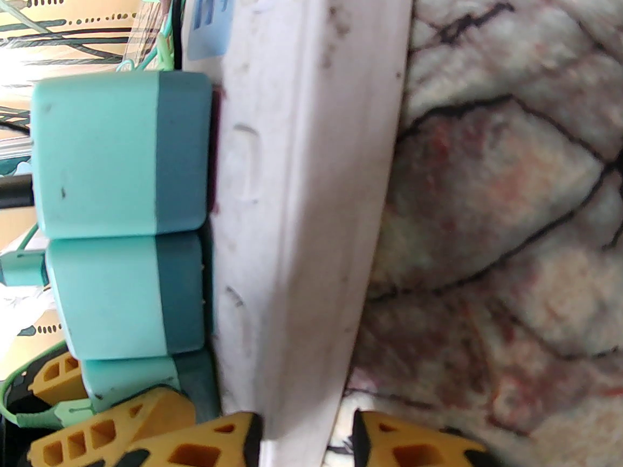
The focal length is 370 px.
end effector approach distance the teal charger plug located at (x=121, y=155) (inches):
0.6
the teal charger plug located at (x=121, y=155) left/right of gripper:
left
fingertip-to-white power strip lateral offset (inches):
left 0.1
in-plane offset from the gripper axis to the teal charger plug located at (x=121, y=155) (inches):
left 1.8, then up 2.5
